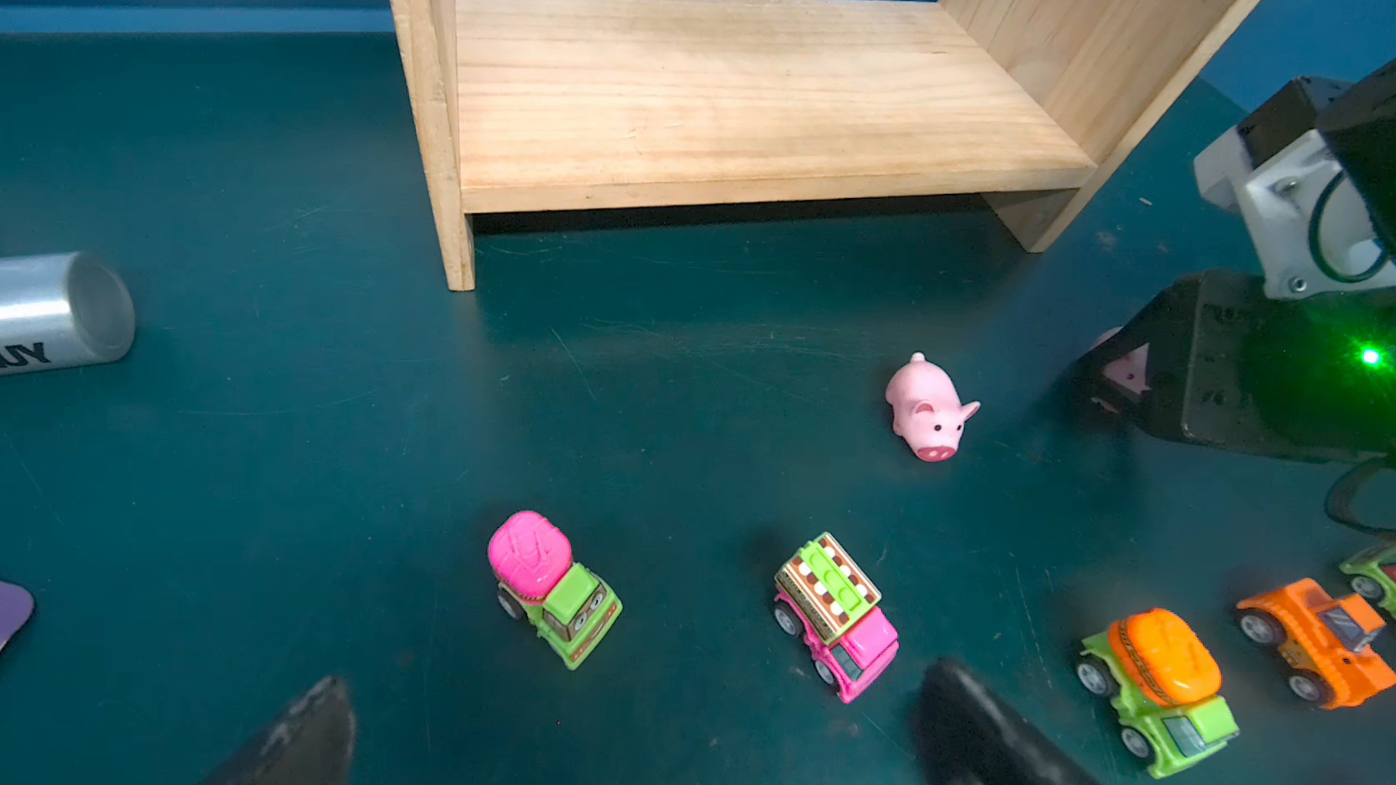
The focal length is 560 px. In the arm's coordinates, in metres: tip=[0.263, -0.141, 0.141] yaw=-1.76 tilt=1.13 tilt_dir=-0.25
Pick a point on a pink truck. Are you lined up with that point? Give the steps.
Pink truck: at (823, 608)
Where the gripper would land if lowered vertically: (578, 777)
Offset right in the image ≈ 0.086 m
Offset up in the image ≈ 0.045 m
Image right, in the arm's axes = (cos(yaw), sin(yaw)) = (cos(-1.76), sin(-1.76)) = (-0.188, -0.982)
Image up, in the arm's axes = (-sin(yaw), cos(yaw)) = (0.982, -0.188)
Move = offset right × image right + offset up × image up = 0.086 × (-0.188, -0.982) + 0.045 × (0.982, -0.188) = (0.028, -0.093) m
Goal = tip + move = (0.263, -0.141) + (0.028, -0.093) = (0.291, -0.234) m
Distance to move = √(0.028² + (-0.093)²) = 0.097 m
Lined up (within 0.02 m)? 0.097 ≥ 0.02, so no
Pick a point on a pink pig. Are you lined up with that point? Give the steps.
Pink pig: at (930, 416)
Where the gripper would land if lowered vertically: (578, 777)
Offset right in the image ≈ 0.165 m
Offset up in the image ≈ 0.134 m
Image right, in the arm's axes = (cos(yaw), sin(yaw)) = (cos(-1.76), sin(-1.76)) = (-0.188, -0.982)
Image up, in the arm's axes = (-sin(yaw), cos(yaw)) = (0.982, -0.188)
Move = offset right × image right + offset up × image up = 0.165 × (-0.188, -0.982) + 0.134 × (0.982, -0.188) = (0.101, -0.187) m
Goal = tip + move = (0.263, -0.141) + (0.101, -0.187) = (0.364, -0.328) m
Distance to move = √(0.101² + (-0.187)²) = 0.213 m
Lined up (within 0.02 m)? 0.213 ≥ 0.02, so no
